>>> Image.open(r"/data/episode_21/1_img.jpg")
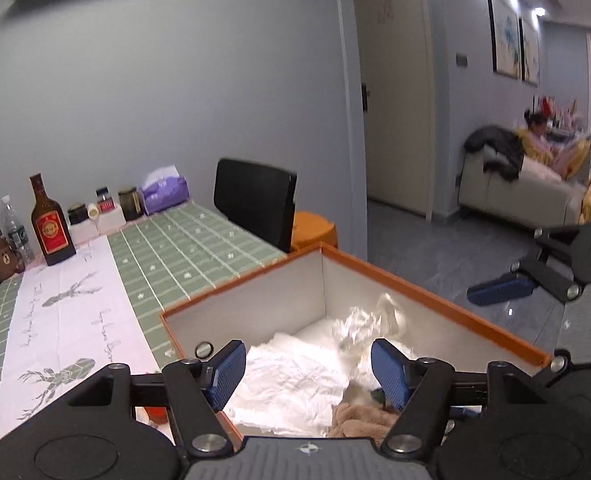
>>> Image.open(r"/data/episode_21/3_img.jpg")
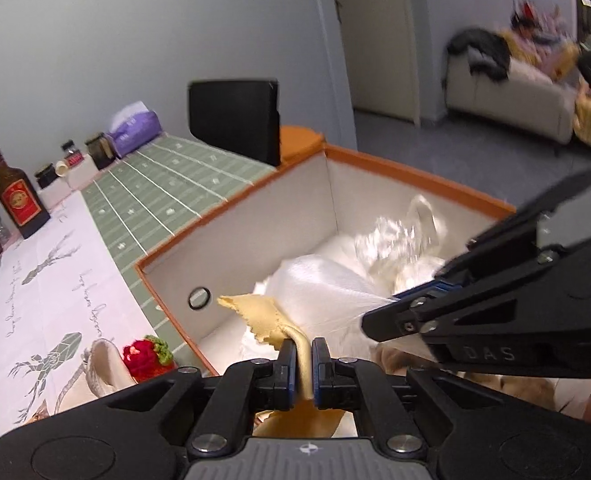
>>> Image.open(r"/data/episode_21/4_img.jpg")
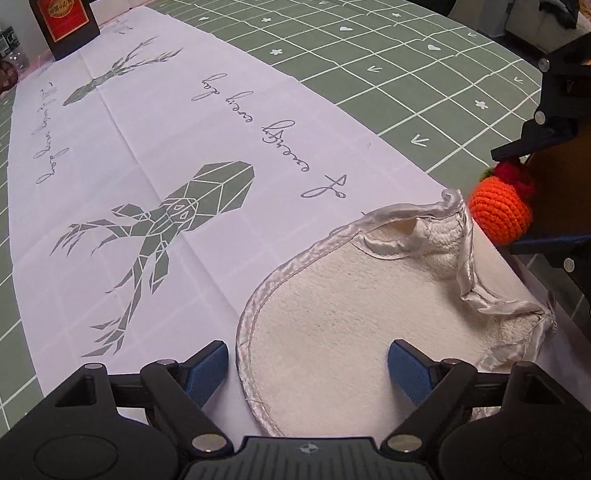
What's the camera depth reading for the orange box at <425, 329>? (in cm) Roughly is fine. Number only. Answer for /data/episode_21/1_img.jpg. 30
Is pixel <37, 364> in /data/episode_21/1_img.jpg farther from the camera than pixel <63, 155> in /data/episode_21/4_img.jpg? yes
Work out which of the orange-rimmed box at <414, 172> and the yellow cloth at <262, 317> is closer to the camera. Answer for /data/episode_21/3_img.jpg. yellow cloth
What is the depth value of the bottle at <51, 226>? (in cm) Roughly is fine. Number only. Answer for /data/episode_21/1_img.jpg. 69
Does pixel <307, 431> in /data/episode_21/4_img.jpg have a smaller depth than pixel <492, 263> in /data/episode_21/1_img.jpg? yes
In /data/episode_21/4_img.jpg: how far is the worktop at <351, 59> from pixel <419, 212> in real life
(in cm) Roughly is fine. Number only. 21
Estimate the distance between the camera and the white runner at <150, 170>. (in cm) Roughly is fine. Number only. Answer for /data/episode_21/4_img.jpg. 22
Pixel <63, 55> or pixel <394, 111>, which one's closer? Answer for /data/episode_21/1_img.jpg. pixel <63, 55>
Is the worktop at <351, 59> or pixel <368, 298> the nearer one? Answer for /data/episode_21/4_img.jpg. pixel <368, 298>
